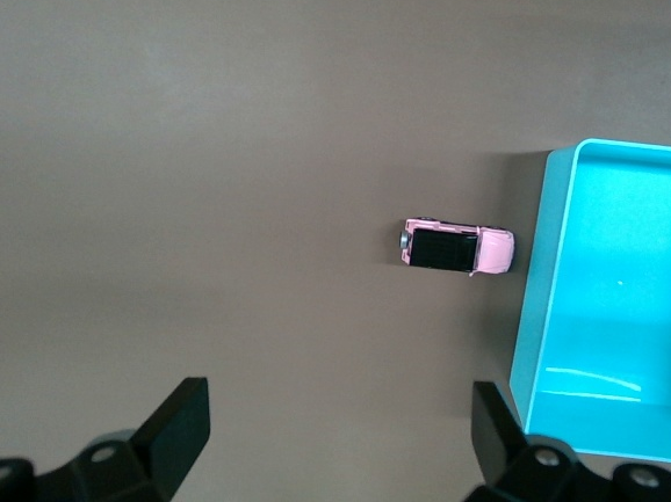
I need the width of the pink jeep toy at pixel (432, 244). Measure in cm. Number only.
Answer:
5.0
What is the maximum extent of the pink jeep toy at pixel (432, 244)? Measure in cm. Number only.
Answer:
12.8
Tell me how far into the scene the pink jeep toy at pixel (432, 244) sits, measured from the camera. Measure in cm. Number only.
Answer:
48.6
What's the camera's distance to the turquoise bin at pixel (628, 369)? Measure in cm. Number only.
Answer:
55.0
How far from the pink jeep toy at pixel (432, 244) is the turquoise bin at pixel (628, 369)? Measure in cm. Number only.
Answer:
30.4
